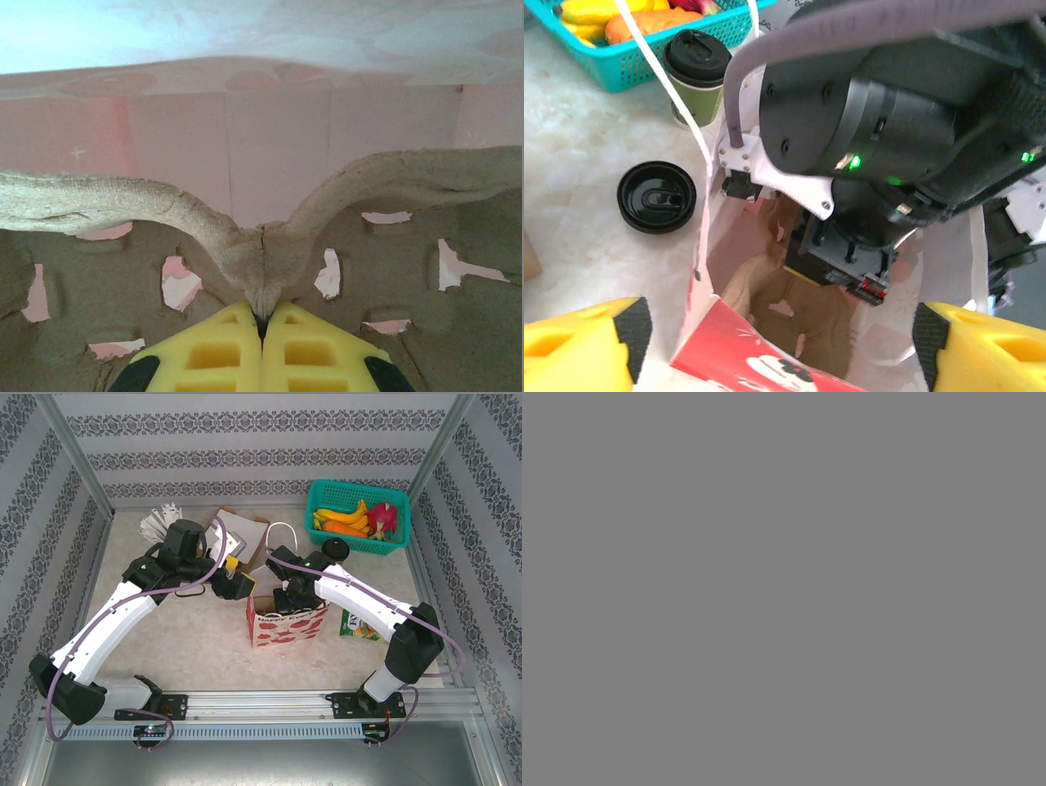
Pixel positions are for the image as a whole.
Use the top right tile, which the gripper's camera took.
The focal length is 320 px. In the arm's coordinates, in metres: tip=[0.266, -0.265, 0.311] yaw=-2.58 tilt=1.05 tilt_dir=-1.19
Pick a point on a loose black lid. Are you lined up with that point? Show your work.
Loose black lid: pixel (656, 196)
Spot straight below the gripper: (695, 375)
Error right in the picture ~ -0.078 m
Error up in the picture ~ 0.192 m
Picture right, in the arm's axes = (cos(yaw), sin(yaw)) = (cos(-2.58), sin(-2.58)) = (-0.846, -0.533)
Picture up, in the arm's axes = (-sin(yaw), cos(yaw)) = (0.533, -0.846)
Move = error right * picture right + error up * picture up = -0.078 * (-0.846, -0.533) + 0.192 * (0.533, -0.846) = (0.168, -0.121) m
Goal = tip + move = (0.266, -0.265) + (0.168, -0.121) = (0.434, -0.386) m
Length of the move = sqrt(0.168**2 + (-0.121)**2) = 0.207 m
Lined up (within 0.02 m)? 0.207 >= 0.02, so no
